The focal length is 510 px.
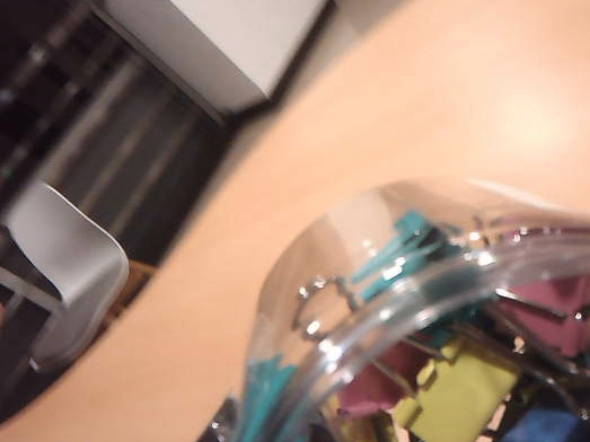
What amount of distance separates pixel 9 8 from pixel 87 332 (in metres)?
1.920

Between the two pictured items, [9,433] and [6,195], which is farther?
[6,195]

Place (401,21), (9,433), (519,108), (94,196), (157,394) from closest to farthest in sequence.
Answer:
(519,108) < (157,394) < (401,21) < (9,433) < (94,196)

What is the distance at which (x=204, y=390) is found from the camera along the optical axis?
0.415 metres

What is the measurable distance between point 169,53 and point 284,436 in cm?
324.0

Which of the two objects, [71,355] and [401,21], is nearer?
[401,21]

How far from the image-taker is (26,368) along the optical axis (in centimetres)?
255.0

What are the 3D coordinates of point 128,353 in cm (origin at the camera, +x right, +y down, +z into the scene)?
(-18.2, 14.5, 57.4)

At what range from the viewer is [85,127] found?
296.3cm

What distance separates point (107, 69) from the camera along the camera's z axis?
303.4 cm

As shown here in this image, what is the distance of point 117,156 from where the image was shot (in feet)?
10.078

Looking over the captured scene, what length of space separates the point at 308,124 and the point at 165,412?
336mm

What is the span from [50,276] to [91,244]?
22.9 centimetres

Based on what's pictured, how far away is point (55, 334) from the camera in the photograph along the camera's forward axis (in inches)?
76.83

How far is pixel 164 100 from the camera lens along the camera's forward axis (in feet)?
10.664

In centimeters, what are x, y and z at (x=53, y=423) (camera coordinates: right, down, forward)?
(-27.8, 23.3, 60.9)

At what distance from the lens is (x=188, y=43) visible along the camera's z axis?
290.6 cm

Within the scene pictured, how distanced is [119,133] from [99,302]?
5.087ft

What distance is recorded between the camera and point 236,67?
2955mm

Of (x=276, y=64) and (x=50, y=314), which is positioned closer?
(x=50, y=314)

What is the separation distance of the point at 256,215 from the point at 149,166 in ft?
9.173

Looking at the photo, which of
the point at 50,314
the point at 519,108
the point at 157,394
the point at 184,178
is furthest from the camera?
the point at 184,178

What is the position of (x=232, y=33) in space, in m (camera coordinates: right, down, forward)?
(-0.354, -1.076, 2.940)
